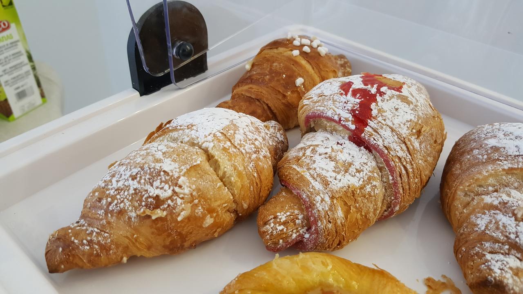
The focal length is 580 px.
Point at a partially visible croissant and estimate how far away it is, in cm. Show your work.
Pixel: (173, 190)
Opposite edges: (48, 263), (282, 129)
Apparent span = sqrt((282 - 48)**2 + (263 - 129)**2) = 270 px
Physical span ~ 15.0 cm
Distance from the camera = focal length * physical span / apparent span = 580 * 15.0 / 270 = 32.2 cm
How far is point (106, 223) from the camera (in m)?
0.31
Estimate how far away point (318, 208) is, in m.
0.32
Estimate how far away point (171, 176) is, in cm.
31.5
